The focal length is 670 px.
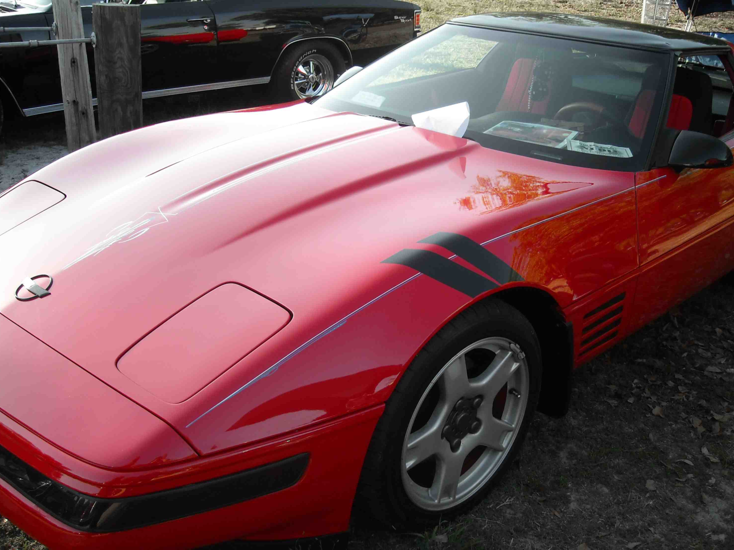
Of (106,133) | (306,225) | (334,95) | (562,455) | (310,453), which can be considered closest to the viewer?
(310,453)

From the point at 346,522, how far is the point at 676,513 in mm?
1234

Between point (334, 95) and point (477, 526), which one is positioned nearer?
point (477, 526)

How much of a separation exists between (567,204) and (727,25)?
587 inches

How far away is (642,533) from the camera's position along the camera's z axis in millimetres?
2182

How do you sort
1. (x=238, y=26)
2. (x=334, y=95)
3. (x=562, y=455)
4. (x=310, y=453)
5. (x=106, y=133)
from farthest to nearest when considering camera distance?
1. (x=238, y=26)
2. (x=106, y=133)
3. (x=334, y=95)
4. (x=562, y=455)
5. (x=310, y=453)

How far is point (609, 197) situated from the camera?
2295 mm

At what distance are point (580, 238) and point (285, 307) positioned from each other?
1.06 m

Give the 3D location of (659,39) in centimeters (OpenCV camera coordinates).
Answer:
(122, -98, 277)

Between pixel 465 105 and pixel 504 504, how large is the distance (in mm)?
1568

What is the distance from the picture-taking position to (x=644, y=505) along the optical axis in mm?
2289

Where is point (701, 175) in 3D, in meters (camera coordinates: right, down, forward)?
(1.34, -0.40, 2.66)

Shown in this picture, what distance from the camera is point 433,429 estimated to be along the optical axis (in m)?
1.91

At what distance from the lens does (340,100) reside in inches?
121

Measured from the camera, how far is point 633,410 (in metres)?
2.77

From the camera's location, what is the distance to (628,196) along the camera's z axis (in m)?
2.35

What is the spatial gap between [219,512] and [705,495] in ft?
5.82

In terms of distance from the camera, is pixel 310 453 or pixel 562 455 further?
pixel 562 455

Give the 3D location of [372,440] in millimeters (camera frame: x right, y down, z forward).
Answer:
(15, 417, 1690)

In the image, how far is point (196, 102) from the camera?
20.9 feet

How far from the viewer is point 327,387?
157 cm

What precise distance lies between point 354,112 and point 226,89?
342cm

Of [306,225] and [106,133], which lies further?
[106,133]
